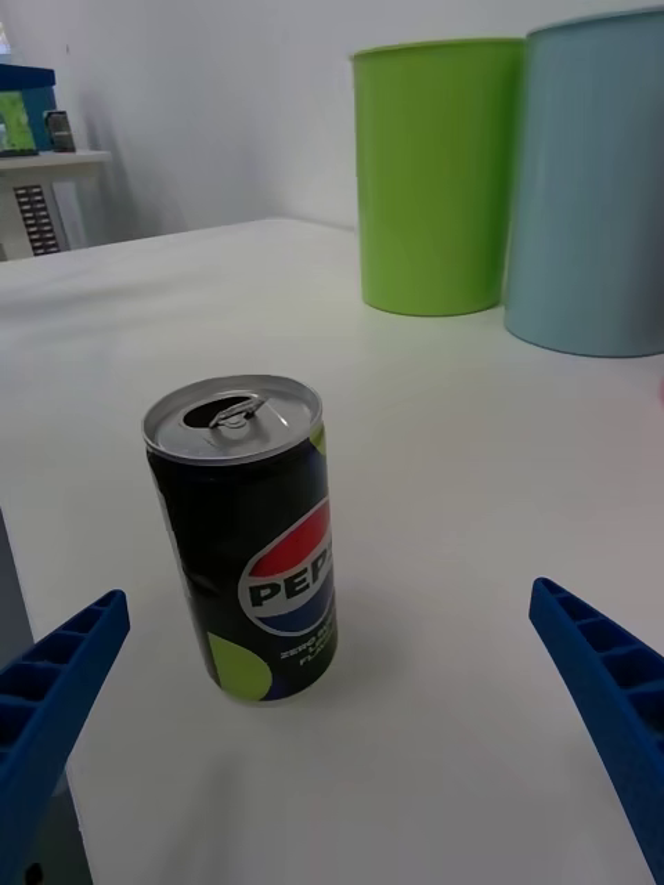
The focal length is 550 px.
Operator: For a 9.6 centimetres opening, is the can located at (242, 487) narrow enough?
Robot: yes
